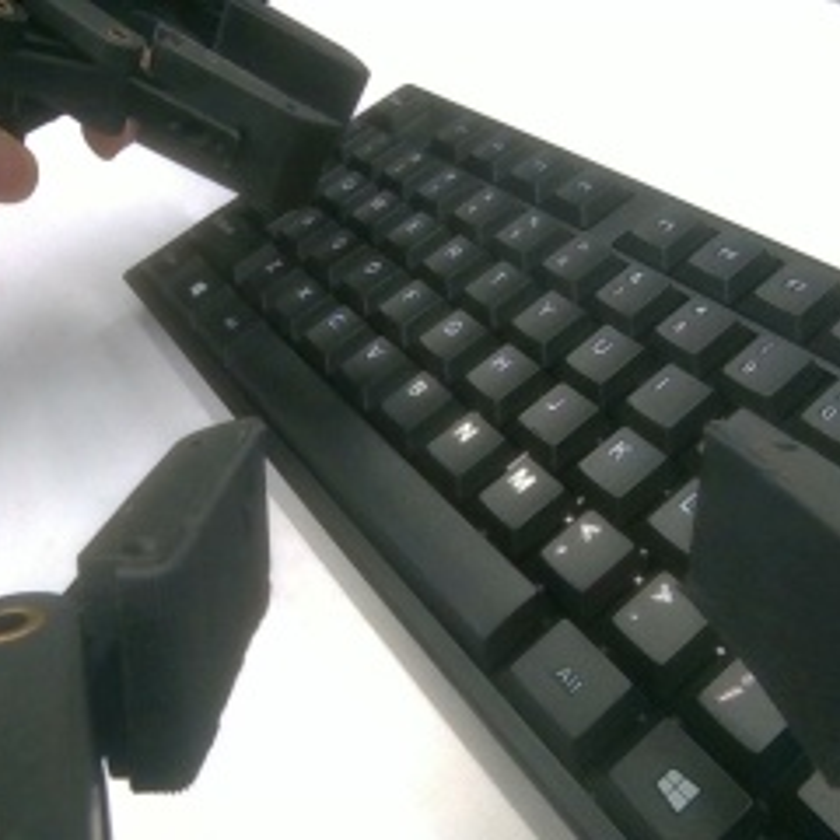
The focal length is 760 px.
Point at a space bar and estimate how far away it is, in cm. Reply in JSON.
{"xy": [467, 582], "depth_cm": 15.0}
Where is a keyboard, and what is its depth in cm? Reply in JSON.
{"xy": [491, 323], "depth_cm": 19.4}
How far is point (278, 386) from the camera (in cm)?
20.1
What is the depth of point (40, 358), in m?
0.27
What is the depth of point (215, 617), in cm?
7.6
